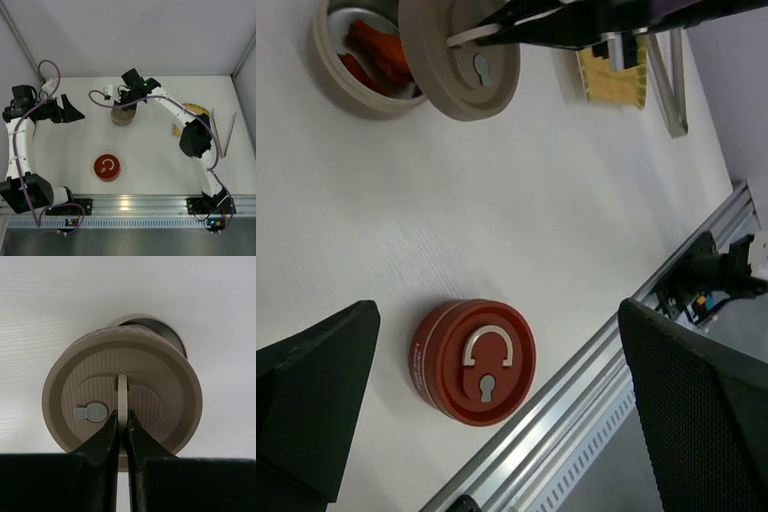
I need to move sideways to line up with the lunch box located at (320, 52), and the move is 6 in to the left.
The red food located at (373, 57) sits 13 in from the gripper's fingertips.
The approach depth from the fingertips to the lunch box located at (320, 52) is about 10 in.
